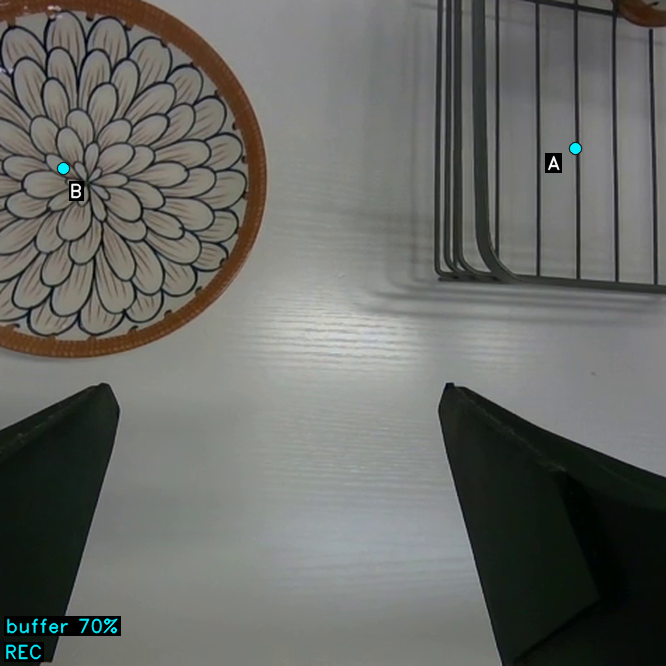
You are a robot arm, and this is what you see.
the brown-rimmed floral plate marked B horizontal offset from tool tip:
Left: 0.129m
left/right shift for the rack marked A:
Right: 0.207m
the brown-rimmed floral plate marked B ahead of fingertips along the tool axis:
0.195m
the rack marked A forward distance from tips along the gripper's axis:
0.269m
